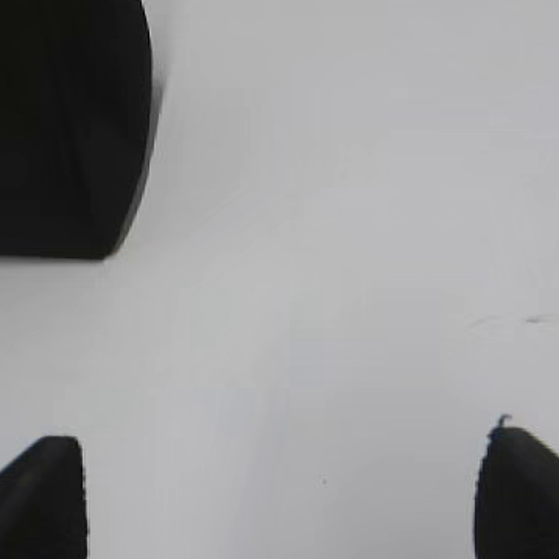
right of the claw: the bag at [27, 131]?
Nope.
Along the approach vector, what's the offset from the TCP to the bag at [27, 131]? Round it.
27 cm.
